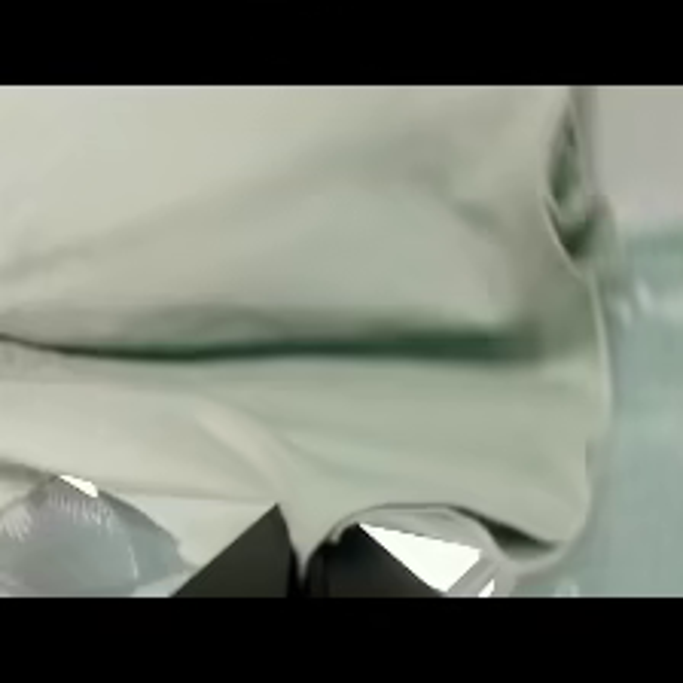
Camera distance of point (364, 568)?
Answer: 0.143m
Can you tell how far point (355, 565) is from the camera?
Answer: 0.144m
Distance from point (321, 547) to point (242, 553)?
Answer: 0.022m
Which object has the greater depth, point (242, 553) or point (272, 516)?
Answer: point (272, 516)
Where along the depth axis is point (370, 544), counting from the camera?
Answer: 0.157m
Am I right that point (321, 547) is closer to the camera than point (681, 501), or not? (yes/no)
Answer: yes
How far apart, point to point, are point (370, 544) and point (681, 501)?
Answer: 0.116m
